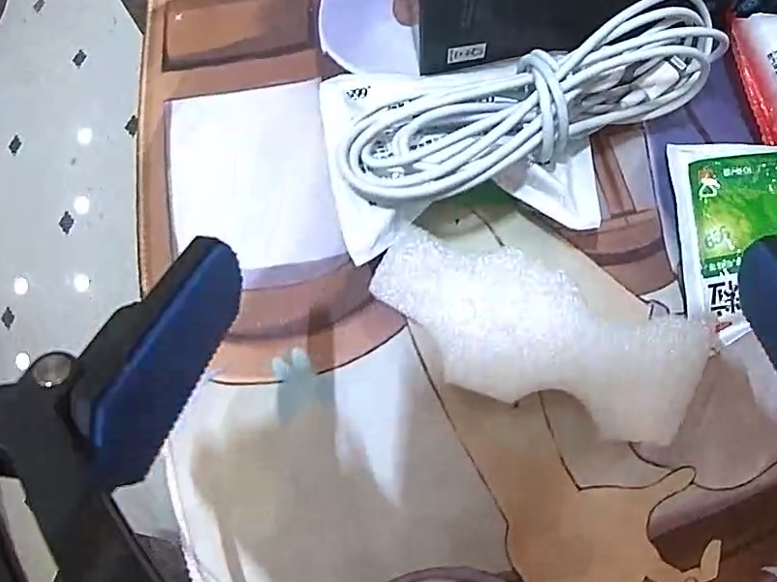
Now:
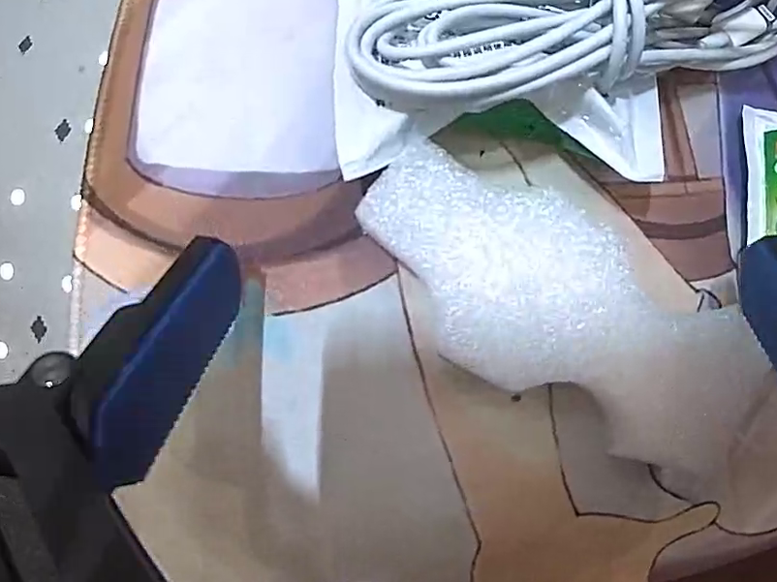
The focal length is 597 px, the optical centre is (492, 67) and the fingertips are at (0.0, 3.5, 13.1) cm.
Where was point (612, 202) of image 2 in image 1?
[567, 243]
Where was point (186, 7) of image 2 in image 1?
[194, 135]
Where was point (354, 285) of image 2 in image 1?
[376, 340]
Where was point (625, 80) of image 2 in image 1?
[560, 150]
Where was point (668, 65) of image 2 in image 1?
[596, 128]
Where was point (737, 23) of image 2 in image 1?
[652, 79]
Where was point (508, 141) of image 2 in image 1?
[477, 208]
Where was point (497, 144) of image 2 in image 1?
[468, 212]
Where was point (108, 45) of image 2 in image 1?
[135, 175]
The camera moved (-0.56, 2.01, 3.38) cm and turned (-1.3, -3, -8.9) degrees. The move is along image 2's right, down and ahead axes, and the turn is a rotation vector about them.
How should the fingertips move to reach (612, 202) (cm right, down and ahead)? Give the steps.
Match in image 1: (567, 243)
Lens distortion: small
Corrected for the turn = (567, 243) rotated by (1.3, 3, 8.9) degrees = (571, 241)
Disparity in x = 571 − 612 = -41 px
Pixels from centre = 571 − 492 = 79 px
Depth = (focal length × move right − pixels from centre × move ahead) ÷ disparity = (597 × (-0.56) − 79 × 3.38) ÷ (-41) = (-334.32 − 267.02) ÷ (-41) = -601.34 ÷ (-41) = 14.7 cm
Right of the camera ≈ 3.1 cm
Down from the camera ≈ 3.4 cm
From the fingertips = (right, down, depth) − fingertips = (3.1, 3.4, 14.7) − (0.0, 3.5, 13.1) = (3.1, -0.1, 1.6) cm
Between the fingers? no
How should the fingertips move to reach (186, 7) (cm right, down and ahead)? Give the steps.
Match in image 1: (194, 135)
Lens distortion: too large to triangulate
Depth ≈ 15.0 cm
Right of the camera ≈ -8.5 cm
Down from the camera ≈ -1.7 cm
From the fingertips = (right, down, depth) − fingertips = (-8.5, -1.7, 15.0) − (0.0, 3.5, 13.1) = (-8.5, -5.2, 1.9) cm
Between the fingers? no
